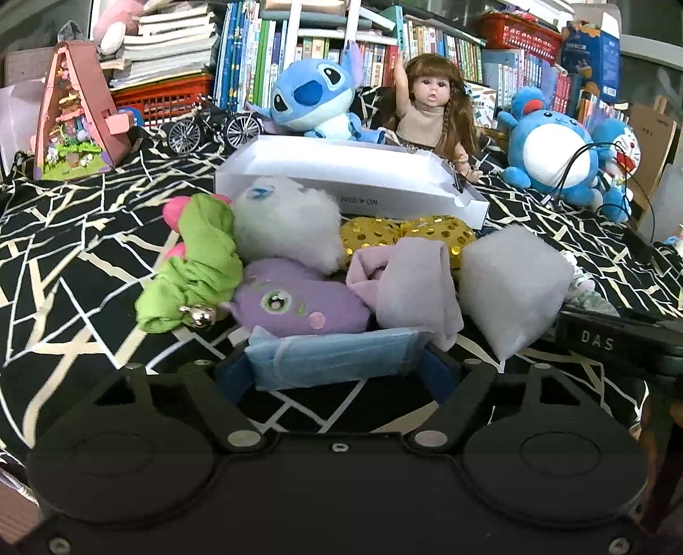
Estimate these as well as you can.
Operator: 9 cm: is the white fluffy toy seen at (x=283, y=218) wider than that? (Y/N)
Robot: N
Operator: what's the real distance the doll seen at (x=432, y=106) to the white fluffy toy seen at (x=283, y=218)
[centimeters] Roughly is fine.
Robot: roughly 46 cm
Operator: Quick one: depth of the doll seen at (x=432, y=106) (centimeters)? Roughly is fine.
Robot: roughly 50 cm
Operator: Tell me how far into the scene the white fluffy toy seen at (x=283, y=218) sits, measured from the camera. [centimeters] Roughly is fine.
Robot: roughly 17 cm
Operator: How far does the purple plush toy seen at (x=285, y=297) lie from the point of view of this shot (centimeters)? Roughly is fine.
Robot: roughly 16 cm
